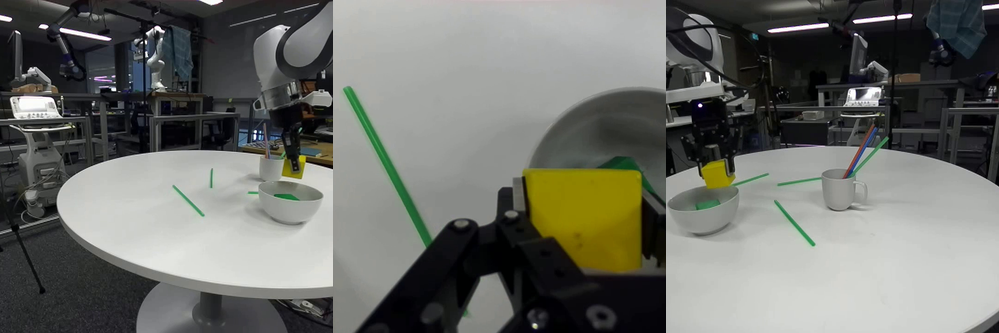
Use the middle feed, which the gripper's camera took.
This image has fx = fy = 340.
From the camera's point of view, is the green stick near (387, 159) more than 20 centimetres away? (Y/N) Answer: Y.
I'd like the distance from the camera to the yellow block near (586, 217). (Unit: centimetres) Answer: 15.1 centimetres.
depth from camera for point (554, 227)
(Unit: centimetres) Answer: 15.1 centimetres.
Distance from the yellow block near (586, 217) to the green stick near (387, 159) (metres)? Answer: 0.238 metres.
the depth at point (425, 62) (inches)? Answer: 12.8 inches.
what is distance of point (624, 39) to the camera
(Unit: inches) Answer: 11.6 inches.
